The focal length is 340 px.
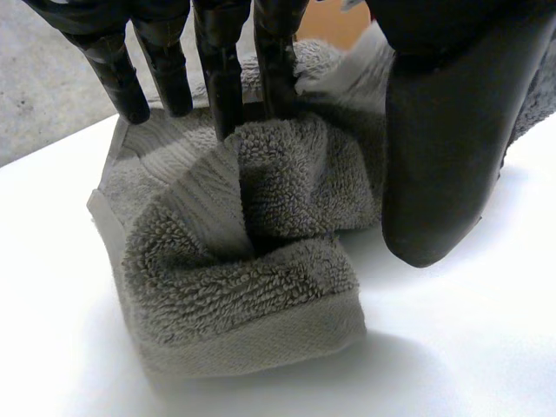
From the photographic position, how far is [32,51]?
574 millimetres

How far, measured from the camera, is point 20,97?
0.565 metres

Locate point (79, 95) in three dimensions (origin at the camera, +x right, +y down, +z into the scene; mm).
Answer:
(-381, -223, 646)

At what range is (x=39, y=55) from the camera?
0.584 metres

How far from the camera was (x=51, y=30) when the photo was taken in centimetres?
59.6

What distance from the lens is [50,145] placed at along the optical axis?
59.1 centimetres

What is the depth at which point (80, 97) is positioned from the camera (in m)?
0.648

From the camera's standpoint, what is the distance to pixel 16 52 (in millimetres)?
555

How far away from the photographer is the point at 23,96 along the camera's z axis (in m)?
0.569

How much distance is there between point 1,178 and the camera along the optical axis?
481 mm

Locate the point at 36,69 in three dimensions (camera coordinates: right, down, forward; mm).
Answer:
(-417, -245, 580)

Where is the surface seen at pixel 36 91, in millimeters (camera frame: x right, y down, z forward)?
(-419, -208, 585)
